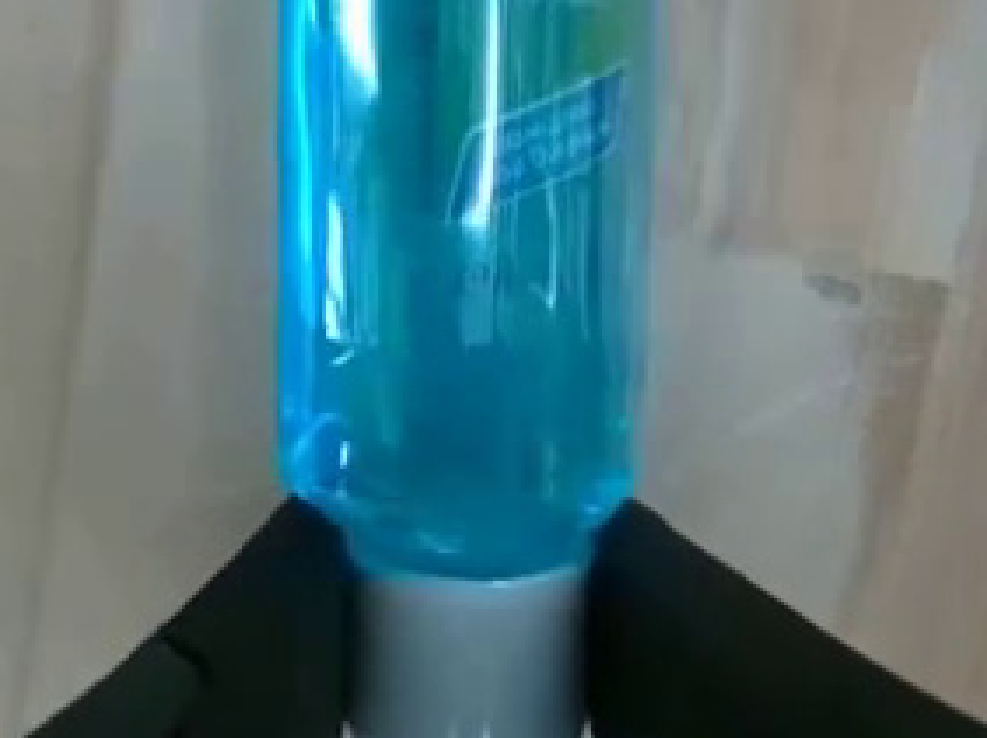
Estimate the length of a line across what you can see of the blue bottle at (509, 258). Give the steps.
Real span ≈ 3.1 cm
Edges: (278, 258), (645, 258)
Apparent span = 645 - 278 = 367 px
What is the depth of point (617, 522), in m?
0.096
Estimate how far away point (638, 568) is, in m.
0.087
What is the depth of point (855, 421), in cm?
11.7
